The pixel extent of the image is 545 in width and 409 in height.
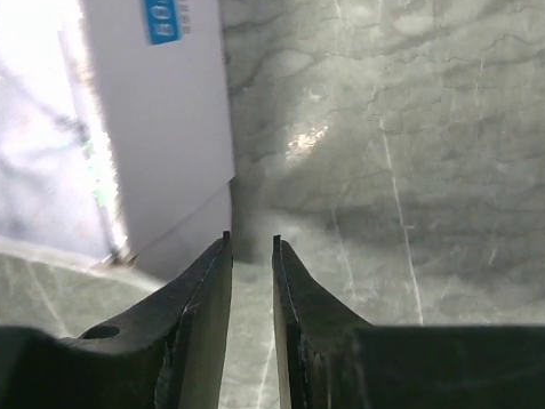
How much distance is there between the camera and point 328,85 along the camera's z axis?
13.9 centimetres

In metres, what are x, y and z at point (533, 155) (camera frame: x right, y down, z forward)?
(0.072, -0.014, 0.124)

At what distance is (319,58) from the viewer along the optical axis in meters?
0.14

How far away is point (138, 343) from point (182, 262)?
0.08m

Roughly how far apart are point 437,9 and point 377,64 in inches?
0.83

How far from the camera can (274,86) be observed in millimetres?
146

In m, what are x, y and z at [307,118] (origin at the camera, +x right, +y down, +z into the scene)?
(0.012, -0.028, 0.146)

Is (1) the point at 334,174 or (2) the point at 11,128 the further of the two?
(1) the point at 334,174

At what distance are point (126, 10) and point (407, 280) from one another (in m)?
0.12

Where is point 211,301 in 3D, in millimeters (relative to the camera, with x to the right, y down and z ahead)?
(-13, 21, 99)

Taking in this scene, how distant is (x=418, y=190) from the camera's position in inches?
5.58

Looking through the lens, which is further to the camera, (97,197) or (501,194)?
(501,194)

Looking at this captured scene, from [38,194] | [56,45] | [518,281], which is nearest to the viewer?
[56,45]

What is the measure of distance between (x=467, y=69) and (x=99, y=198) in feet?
0.34

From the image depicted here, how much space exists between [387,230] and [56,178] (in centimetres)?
10.3

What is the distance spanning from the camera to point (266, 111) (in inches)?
5.94

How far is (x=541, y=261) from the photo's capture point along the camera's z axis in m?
0.14

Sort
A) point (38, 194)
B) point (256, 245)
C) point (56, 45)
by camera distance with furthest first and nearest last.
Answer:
1. point (256, 245)
2. point (38, 194)
3. point (56, 45)

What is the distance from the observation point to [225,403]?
0.751ft

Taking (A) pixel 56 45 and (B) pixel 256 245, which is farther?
(B) pixel 256 245

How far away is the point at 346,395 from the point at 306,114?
0.400 feet

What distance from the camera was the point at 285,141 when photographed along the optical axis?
0.501 feet

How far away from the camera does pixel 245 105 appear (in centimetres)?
15.3
